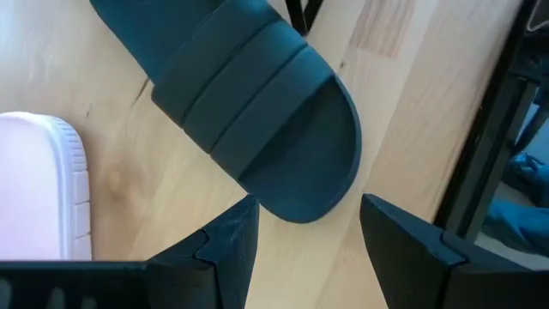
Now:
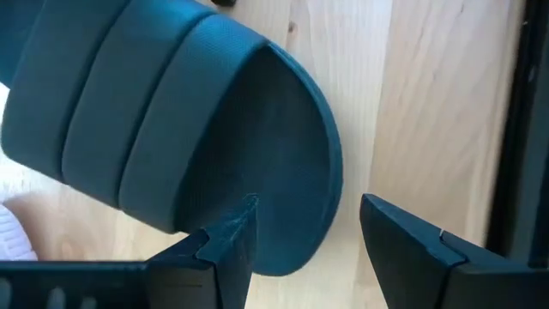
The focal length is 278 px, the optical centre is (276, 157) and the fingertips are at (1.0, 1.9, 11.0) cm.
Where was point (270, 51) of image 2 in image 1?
[334, 81]
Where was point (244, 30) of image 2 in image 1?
[324, 64]
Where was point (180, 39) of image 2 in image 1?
[287, 61]
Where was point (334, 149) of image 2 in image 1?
[357, 154]
